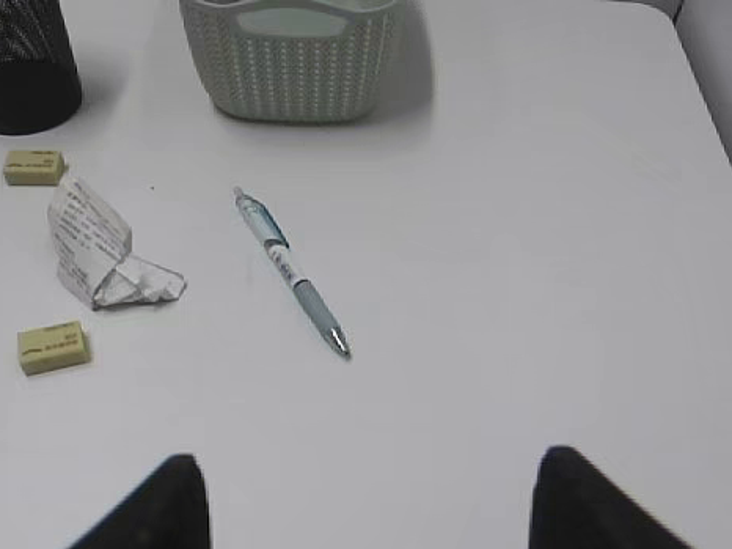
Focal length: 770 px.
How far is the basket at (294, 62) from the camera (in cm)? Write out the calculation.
Real span: about 12.9 cm
Edges: (193, 61), (390, 61)
Span in the image = 390 - 193 = 197 px
Depth = focal length * real span / span in the image = 770 * 12.9 / 197 = 50.4 cm
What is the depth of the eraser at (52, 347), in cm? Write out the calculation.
Real span: about 2.2 cm
Edges: (48, 328), (57, 369)
Span in the image = sqrt((57 - 48)^2 + (369 - 328)^2) = 42 px
Depth = focal length * real span / span in the image = 770 * 2.2 / 42 = 40.3 cm
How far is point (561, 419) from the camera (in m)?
0.41
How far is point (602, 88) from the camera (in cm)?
59.4
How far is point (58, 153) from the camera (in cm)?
49.1
